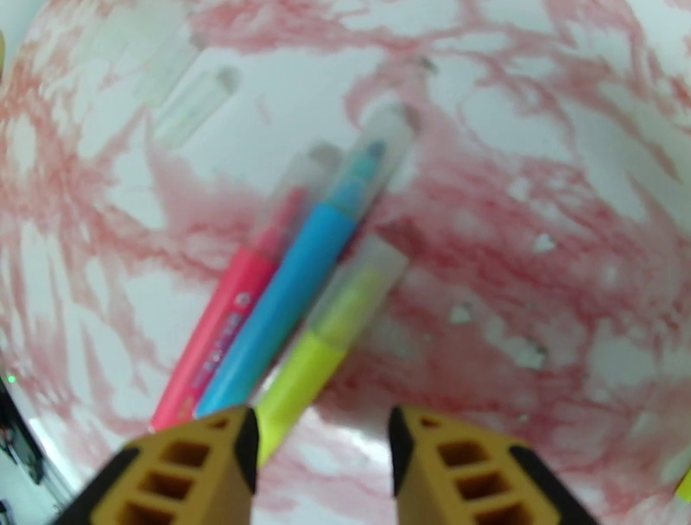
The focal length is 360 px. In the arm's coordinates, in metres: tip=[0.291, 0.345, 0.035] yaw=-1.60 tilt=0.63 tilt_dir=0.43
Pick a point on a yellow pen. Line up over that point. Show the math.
Yellow pen: at (316, 359)
Where the gripper would land: (358, 397)
Offset right in the image ~ -0.010 m
Offset up in the image ~ 0.017 m
Image right, in the arm's axes = (cos(yaw), sin(yaw)) = (cos(-1.60), sin(-1.60)) = (-0.029, -1.000)
Image up, in the arm's axes = (-sin(yaw), cos(yaw)) = (1.000, -0.029)
Move = offset right * image right + offset up * image up = -0.010 * (-0.029, -1.000) + 0.017 * (1.000, -0.029) = (0.017, 0.010) m
Target = tip + move = (0.291, 0.345) + (0.017, 0.010) = (0.308, 0.355) m
Length of the move = sqrt(0.017**2 + 0.010**2) = 0.01972 m
Already lined up (within 0.02 m)? 0.01972 < 0.02, so yes
